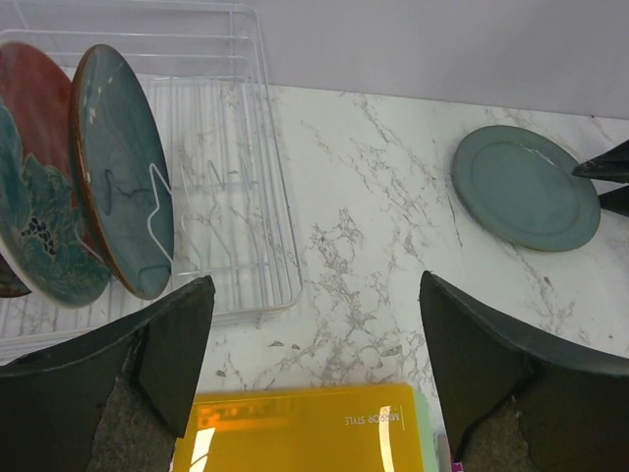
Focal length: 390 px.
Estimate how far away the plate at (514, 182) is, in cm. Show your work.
Physical size ~ 22.0 cm
Edge pixels: (455, 153), (598, 225)
Size in the image = sqrt((598 - 455)**2 + (225 - 153)**2) = 160 px
Depth = focal length * physical size / size in the image = 390 * 22.0 / 160 = 53.6 cm
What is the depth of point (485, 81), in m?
0.601
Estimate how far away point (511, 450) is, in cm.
7.9
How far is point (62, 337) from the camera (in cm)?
37.4
